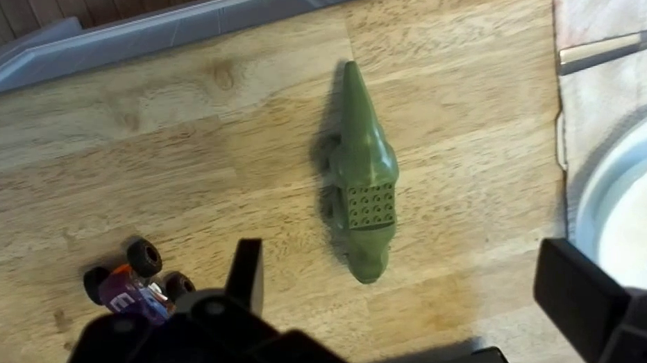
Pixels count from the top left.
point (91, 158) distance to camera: 13.5 inches
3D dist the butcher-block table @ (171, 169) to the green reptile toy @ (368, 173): 5.5 inches
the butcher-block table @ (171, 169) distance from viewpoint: 14.0 inches
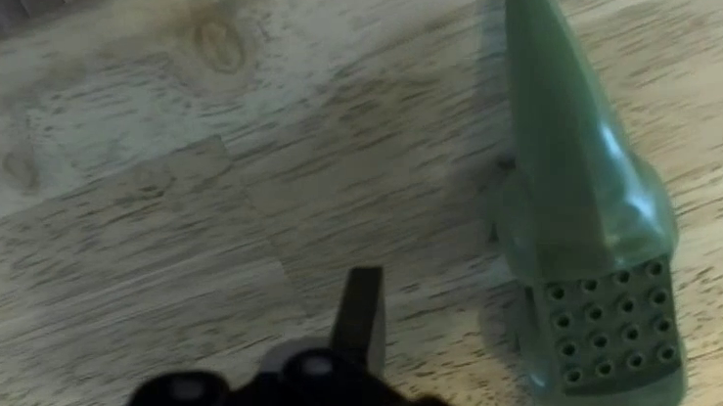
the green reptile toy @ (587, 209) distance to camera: 6.4 inches
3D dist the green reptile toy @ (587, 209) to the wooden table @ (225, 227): 4.3 inches
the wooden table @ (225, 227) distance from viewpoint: 8.7 inches
